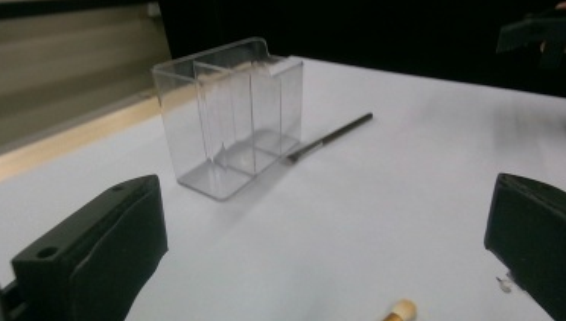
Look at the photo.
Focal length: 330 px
1. Please compare the point at column 335, row 43 and the point at column 154, row 111 and say which is nearer to the camera.
the point at column 154, row 111
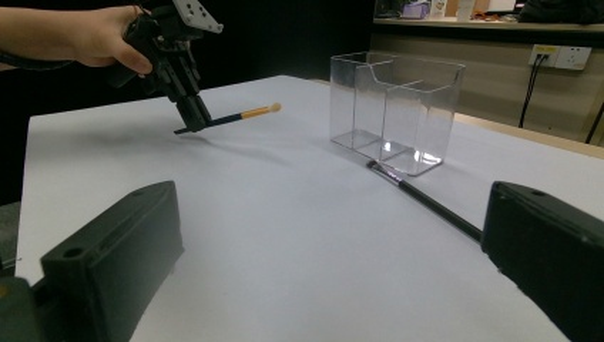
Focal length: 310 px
2. Please compare the point at column 507, row 201 and the point at column 372, row 307 and say which is nearer to the camera.
the point at column 507, row 201
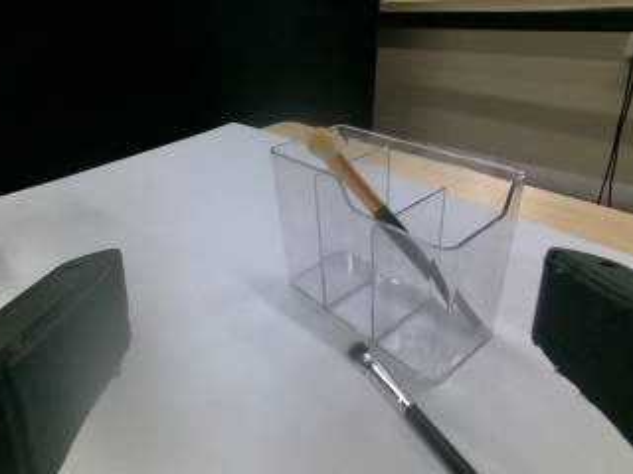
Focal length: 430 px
3. Please compare the point at column 497, row 368 and the point at column 527, row 81 and say which is nearer to the camera.
the point at column 497, row 368
